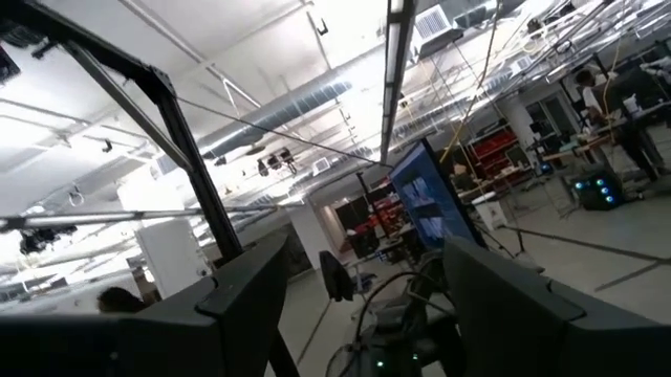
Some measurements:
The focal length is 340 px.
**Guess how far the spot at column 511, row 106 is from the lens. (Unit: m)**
around 5.555 meters

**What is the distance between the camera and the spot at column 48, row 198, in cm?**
around 402.1 centimeters

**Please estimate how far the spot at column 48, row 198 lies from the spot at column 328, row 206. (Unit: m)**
around 3.826 meters

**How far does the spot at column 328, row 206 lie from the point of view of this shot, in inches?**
around 234.0 inches

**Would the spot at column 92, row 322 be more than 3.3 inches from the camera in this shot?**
no

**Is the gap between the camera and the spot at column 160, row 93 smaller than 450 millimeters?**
no

